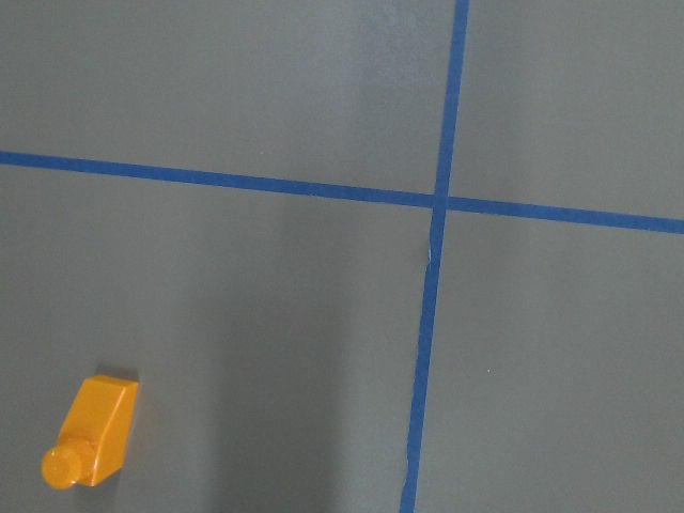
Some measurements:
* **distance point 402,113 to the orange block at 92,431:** 31.2 centimetres
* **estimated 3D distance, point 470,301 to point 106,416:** 26.7 centimetres
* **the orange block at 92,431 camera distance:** 33.4 centimetres
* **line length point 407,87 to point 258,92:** 11.3 centimetres
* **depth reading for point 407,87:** 37.0 centimetres
